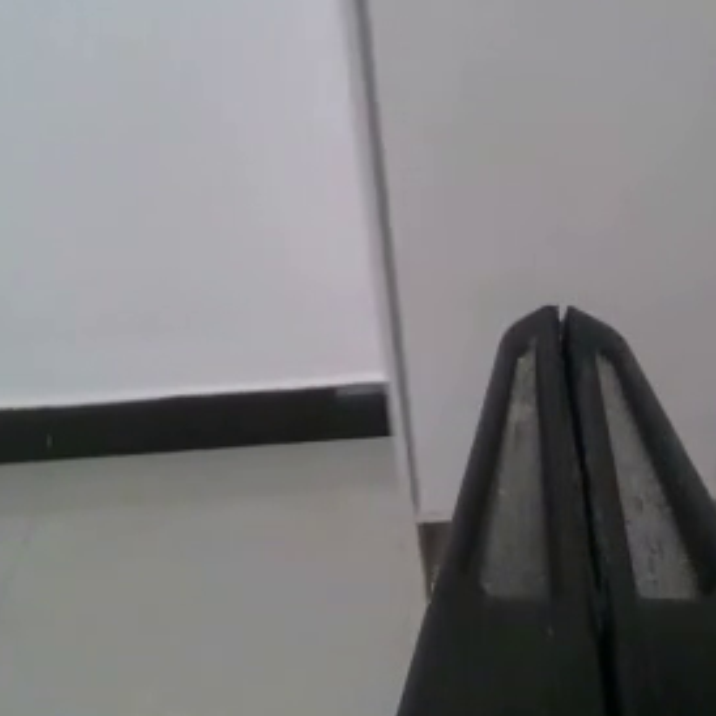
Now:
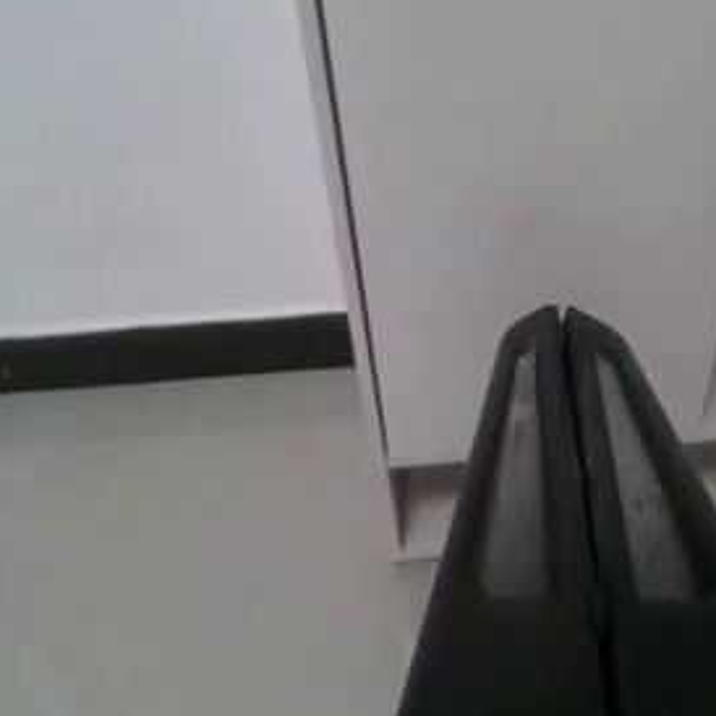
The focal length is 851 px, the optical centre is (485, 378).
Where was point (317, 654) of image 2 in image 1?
[346, 711]
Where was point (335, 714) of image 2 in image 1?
out of view
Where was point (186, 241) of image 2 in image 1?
[228, 314]
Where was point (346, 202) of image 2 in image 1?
[389, 266]
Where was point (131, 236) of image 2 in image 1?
[177, 309]
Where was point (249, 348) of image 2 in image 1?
[282, 417]
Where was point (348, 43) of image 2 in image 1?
[396, 123]
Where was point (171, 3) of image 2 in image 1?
[225, 97]
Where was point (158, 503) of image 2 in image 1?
[192, 564]
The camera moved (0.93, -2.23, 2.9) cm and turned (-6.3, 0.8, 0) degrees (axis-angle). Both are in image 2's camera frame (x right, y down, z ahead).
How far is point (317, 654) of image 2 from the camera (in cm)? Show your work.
Match in image 1: (346, 711)
Lens distortion: small
With the camera's turn undone = (346, 711) rotated by (6.3, -0.8, 0) degrees = (339, 608)
Disparity in y = 608 - 654 = -46 px
Pixels from centre = 608 - 378 = 230 px
Depth = (focal length * move down - pixels from centre * move ahead) / disparity = (851 * (-2.23) - 230 * 2.9) / (-46) = (-1897.73 - 667) / (-46) = -2564.73 / (-46) = 55.8 cm
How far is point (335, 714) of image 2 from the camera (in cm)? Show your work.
Match in image 1: out of view, so can't triangulate
Estimated depth ~ 53.4 cm
